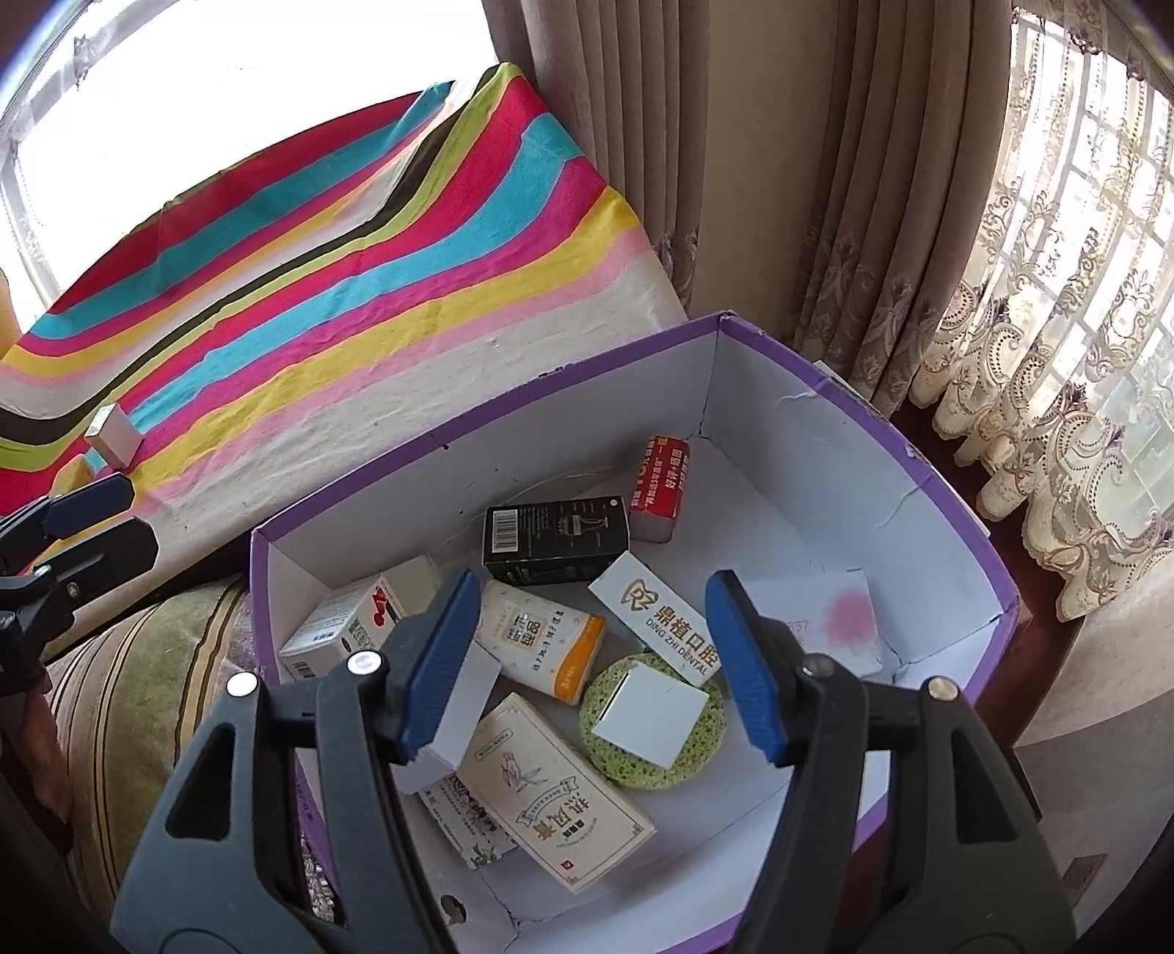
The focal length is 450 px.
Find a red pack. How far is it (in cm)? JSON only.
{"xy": [661, 489], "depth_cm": 26.6}
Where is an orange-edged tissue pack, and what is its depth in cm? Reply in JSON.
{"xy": [544, 643], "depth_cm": 22.5}
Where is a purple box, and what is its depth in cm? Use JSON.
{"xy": [920, 475], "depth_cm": 18.5}
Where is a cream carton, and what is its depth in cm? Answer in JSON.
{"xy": [562, 800], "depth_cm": 15.6}
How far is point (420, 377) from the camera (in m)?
0.24
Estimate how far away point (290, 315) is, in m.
0.31
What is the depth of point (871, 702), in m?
0.06
